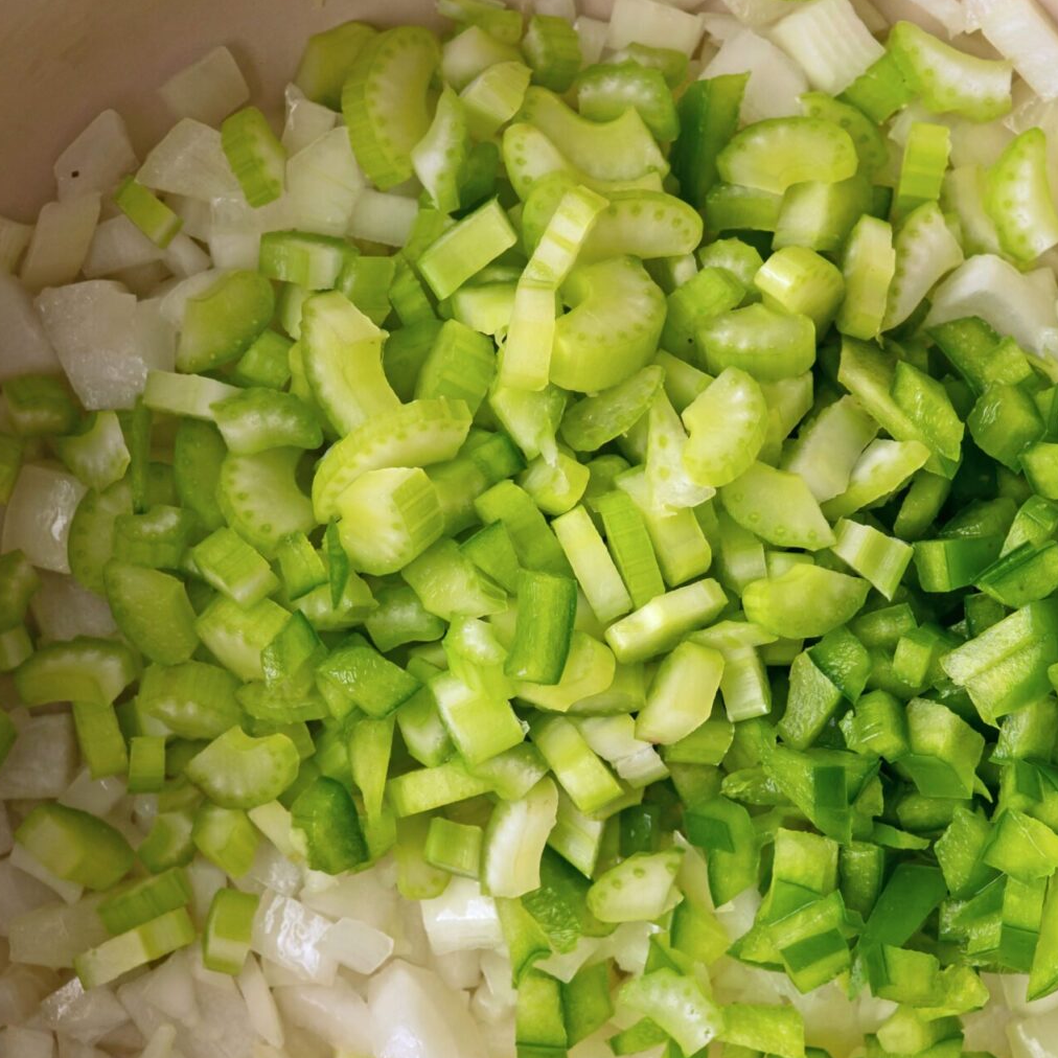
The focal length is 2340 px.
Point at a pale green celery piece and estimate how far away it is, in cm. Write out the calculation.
Location: (593, 140)
Edge pixels: (521, 110), (662, 169)
Span in the image = sqrt((662 - 521)^2 + (169 - 110)^2) = 153 px
True span: about 2.5 cm
Distance from the camera = focal length * true span / span in the image = 2340 * 2.5 / 153 = 38.2 cm
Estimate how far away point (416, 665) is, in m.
0.388
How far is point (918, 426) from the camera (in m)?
0.376
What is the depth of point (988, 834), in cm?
38.0
